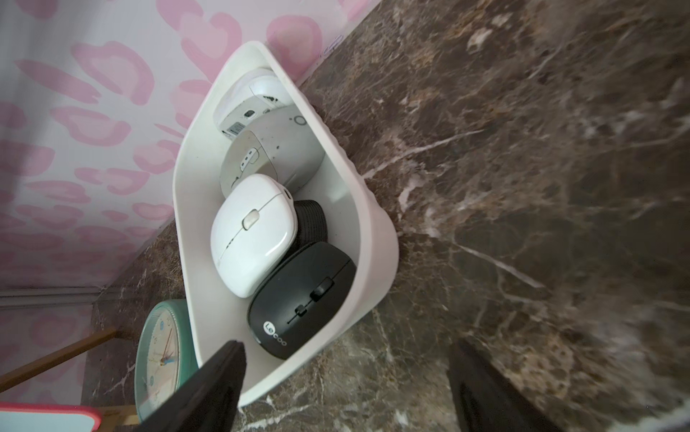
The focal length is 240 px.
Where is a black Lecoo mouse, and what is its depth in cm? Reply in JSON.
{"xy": [303, 299], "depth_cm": 15.9}
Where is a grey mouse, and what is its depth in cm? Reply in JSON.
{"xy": [273, 157], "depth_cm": 19.2}
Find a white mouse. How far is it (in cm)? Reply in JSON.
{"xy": [252, 233], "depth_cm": 16.6}
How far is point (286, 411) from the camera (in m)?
0.201
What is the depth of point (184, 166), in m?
0.258
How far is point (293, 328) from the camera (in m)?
0.162
